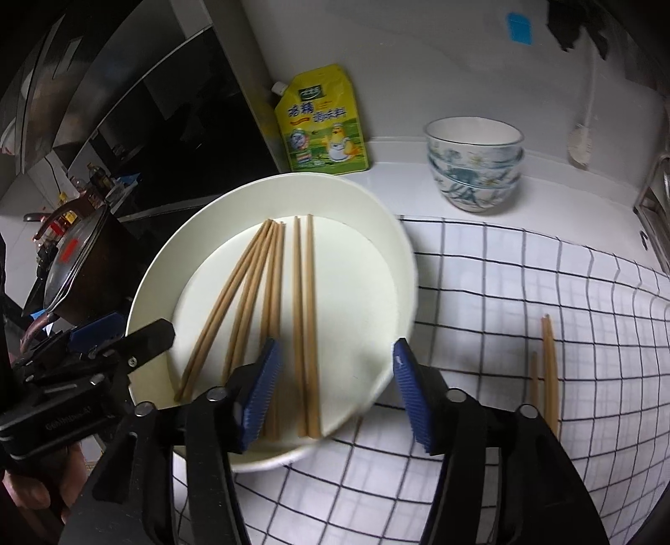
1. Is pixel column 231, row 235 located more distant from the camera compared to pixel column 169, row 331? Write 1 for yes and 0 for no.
1
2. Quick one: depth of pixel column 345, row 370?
Roughly 19.5 centimeters.
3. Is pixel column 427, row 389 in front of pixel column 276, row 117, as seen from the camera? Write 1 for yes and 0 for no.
1
